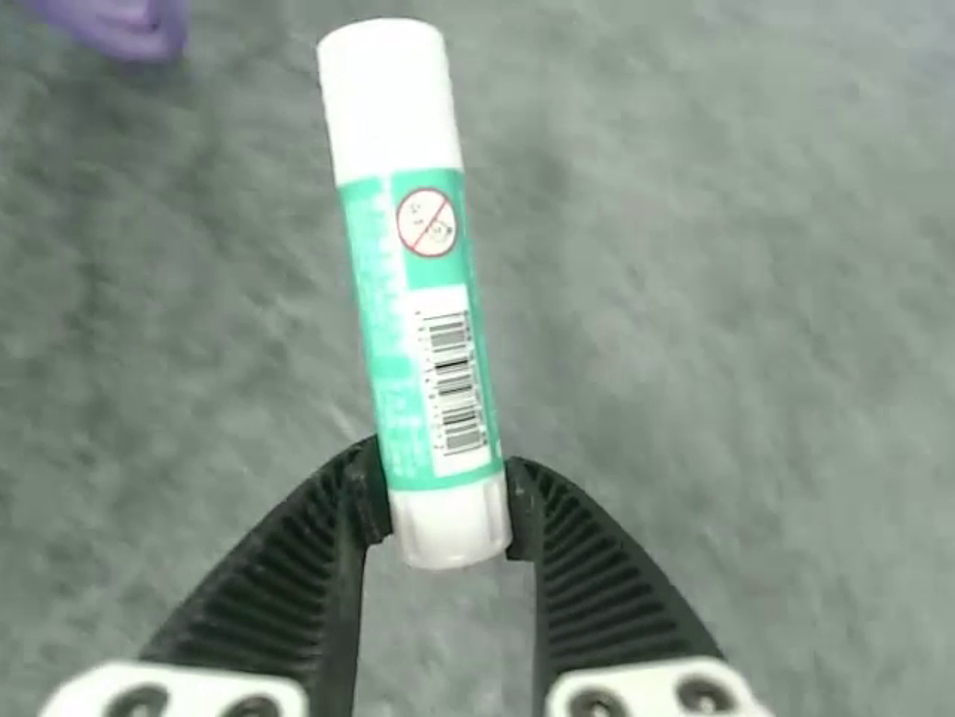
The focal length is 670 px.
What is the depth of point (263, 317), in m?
0.169
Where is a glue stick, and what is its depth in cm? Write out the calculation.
Position in the image: (382, 67)
Edges: (358, 301), (474, 285)
Apparent size = sqrt((474 - 358)^2 + (301 - 285)^2) = 117 px
Actual size ≈ 2.1 cm
Distance = focal length * actual size / apparent size = 670 * 2.1 / 117 = 12.0 cm
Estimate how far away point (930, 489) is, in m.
0.197
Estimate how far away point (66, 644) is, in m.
0.159
